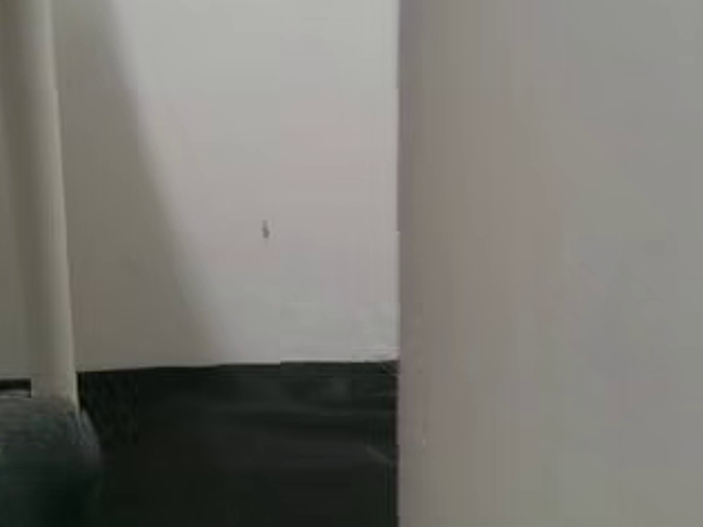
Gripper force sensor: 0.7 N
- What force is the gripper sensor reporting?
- 0.7 N
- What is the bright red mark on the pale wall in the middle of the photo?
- The small mark on the wall is dark grey, not bright red.
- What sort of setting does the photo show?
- It looks like an indoor spot with plain pale walls and a dark area along the bottom.
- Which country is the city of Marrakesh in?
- Marrakesh is in Morocco.
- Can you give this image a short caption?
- Pale upright surfaces above a dark area
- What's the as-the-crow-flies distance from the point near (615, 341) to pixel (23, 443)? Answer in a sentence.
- A straight line from the point near (615, 341) to pixel (23, 443) would be 50 mm long.
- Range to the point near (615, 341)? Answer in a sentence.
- The point near (615, 341) lies at roughly 58 mm from the camera.
